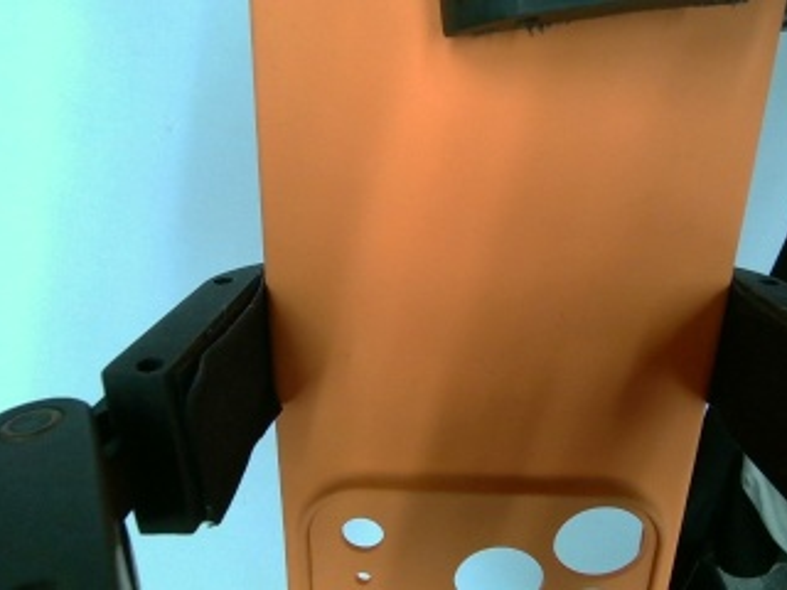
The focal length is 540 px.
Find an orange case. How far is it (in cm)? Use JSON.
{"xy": [507, 170], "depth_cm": 7.5}
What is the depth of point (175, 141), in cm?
20.7
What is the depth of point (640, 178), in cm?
7.5
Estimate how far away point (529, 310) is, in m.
0.082
